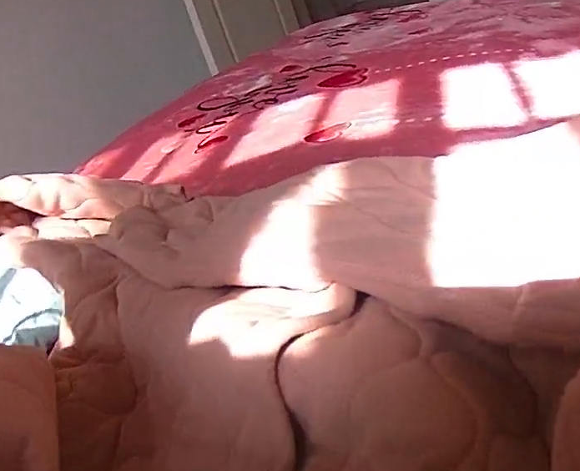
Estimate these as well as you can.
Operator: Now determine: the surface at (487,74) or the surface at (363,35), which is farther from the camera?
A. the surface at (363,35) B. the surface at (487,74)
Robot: A.
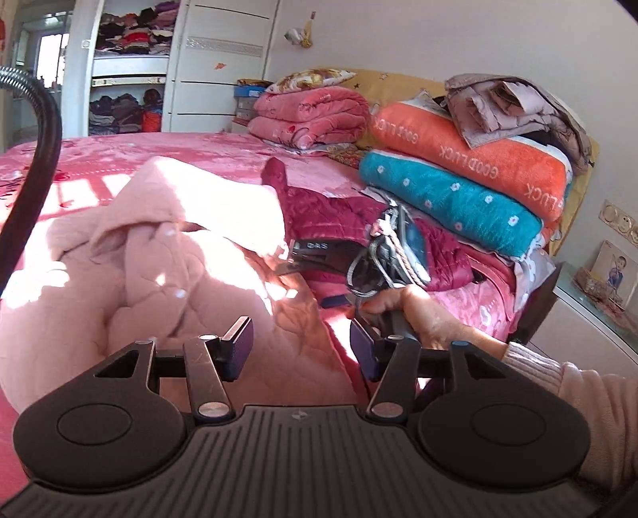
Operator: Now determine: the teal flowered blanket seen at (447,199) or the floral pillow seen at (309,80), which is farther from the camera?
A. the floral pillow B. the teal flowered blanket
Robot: A.
